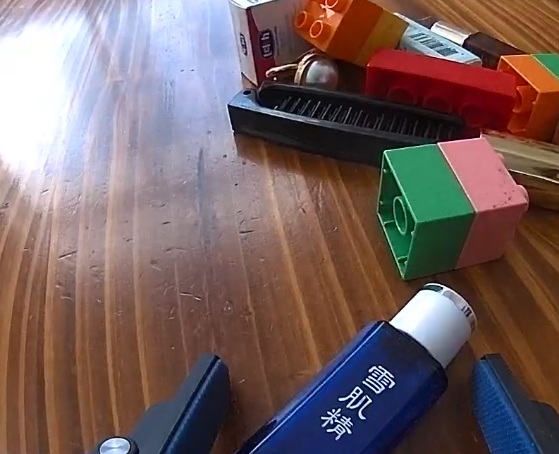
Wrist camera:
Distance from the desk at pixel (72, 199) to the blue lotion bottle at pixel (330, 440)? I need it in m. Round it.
0.16 m

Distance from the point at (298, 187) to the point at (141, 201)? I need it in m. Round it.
0.07 m

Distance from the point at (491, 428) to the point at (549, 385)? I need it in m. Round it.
0.04 m

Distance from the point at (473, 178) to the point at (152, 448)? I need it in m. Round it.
0.12 m

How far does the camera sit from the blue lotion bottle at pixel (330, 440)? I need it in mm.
94 mm

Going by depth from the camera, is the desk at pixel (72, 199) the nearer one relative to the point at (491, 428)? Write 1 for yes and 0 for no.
0

